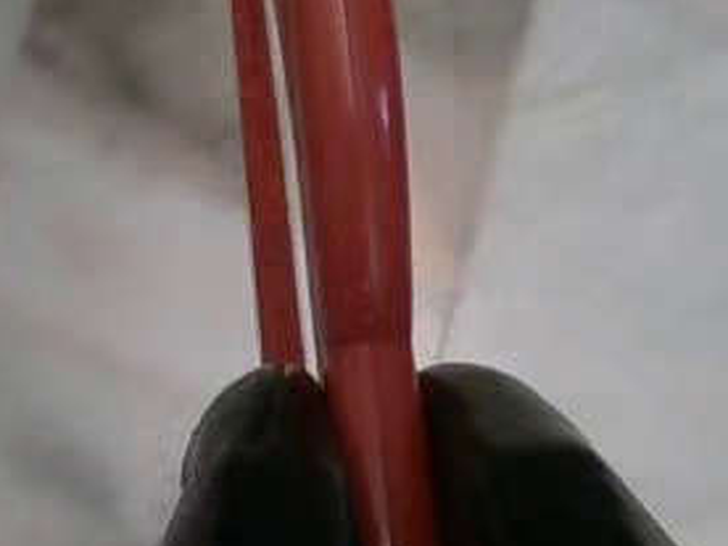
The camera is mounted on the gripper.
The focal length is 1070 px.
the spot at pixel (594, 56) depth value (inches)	27.0
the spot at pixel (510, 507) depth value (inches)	2.7
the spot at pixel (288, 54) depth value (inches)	3.4
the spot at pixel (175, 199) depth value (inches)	26.1
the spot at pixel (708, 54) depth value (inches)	27.0
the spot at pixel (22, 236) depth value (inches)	26.0
